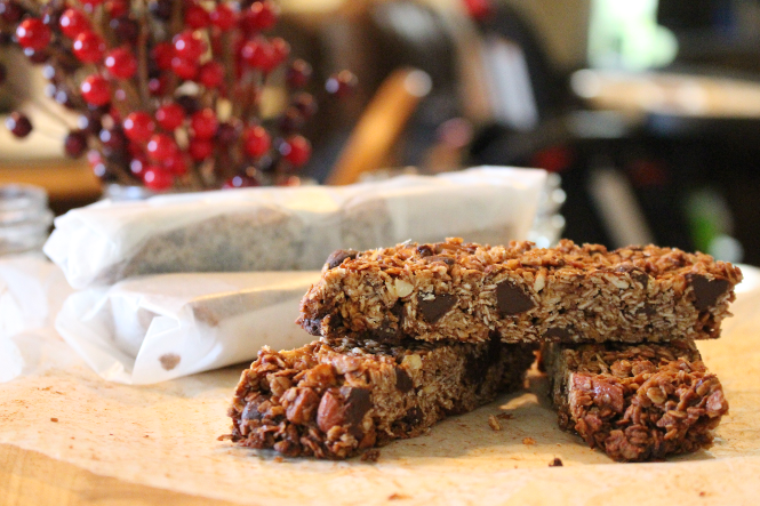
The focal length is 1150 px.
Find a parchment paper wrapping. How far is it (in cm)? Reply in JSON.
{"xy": [288, 223], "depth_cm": 34.9}
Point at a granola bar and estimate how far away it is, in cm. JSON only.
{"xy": [518, 294], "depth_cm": 28.7}
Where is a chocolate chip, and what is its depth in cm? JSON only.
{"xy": [706, 290], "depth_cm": 29.1}
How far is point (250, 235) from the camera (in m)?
0.345
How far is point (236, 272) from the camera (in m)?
0.343
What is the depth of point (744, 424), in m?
0.295
